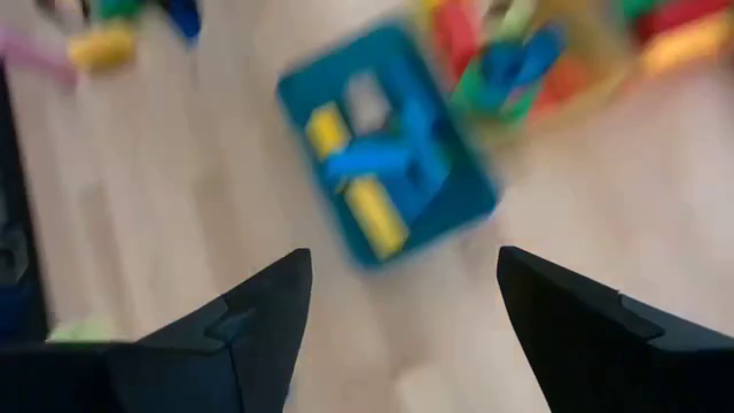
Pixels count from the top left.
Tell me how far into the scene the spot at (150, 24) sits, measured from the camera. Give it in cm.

43.2 cm.

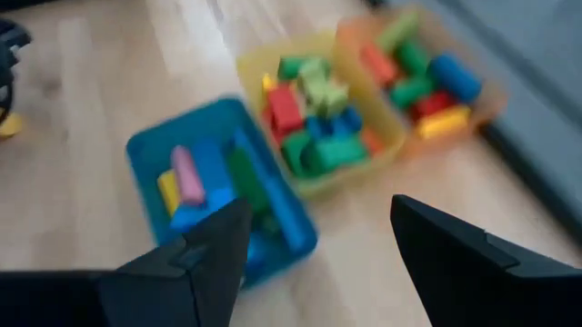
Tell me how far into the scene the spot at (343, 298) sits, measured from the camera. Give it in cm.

28.7 cm.

